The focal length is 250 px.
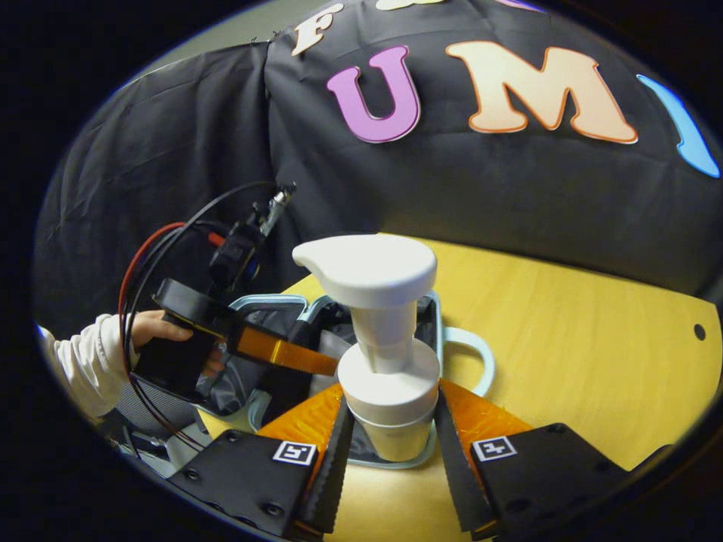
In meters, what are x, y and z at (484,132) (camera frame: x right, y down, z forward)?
(0.249, -0.343, 0.385)

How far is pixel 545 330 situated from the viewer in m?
0.310

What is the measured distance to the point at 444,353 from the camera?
344mm

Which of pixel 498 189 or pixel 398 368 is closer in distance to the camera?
pixel 398 368

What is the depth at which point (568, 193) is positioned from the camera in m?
0.328

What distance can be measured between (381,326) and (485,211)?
550 mm

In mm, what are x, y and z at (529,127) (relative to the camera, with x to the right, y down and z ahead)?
(319, -336, 308)

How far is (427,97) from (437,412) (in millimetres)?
642

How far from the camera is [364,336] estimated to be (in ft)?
0.257

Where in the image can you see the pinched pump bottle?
[385, 354]

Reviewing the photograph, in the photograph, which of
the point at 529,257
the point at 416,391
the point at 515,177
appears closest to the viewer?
the point at 416,391

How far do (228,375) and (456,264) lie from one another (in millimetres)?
567

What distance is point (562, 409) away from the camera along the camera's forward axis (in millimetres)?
178

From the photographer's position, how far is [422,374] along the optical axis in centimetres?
8.8

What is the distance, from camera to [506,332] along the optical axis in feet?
1.121

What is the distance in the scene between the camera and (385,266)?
0.215ft

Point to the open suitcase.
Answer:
(431, 316)

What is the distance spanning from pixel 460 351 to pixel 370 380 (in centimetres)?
30.5

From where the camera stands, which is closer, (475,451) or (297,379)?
(475,451)
